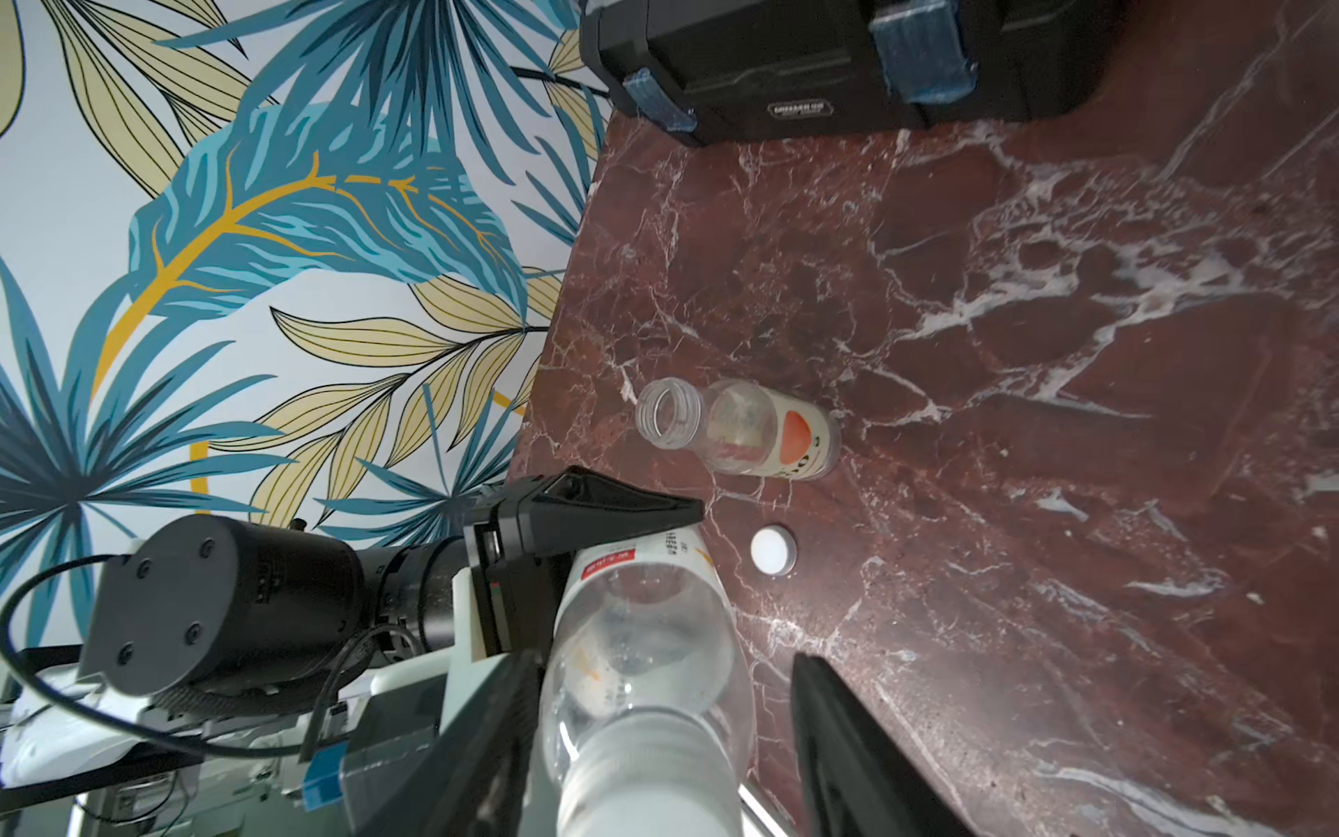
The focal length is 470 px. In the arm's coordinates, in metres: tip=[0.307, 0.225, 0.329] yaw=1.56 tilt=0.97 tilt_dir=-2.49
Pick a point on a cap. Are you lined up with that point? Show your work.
Cap: pixel (645, 787)
Spot straight below the gripper: (971, 582)
Gap right in the image ~ -0.003 m
Gap up in the image ~ -0.017 m
Image right, in the arm's axes = (cos(yaw), sin(yaw)) = (cos(1.56), sin(1.56)) = (0.011, 1.000)
Image up, in the arm's axes = (-sin(yaw), cos(yaw)) = (-1.000, 0.011)
Move = gap right * image right + gap up * image up = -0.003 * (0.011, 1.000) + (-0.017) * (-1.000, 0.011) = (0.017, -0.003) m
Goal = tip + move = (0.307, 0.225) + (0.017, -0.003) = (0.324, 0.222) m
Length of the move = sqrt(0.017**2 + (-0.003)**2) = 0.017 m
Lined up (within 0.02 m)? 0.017 < 0.02, so yes
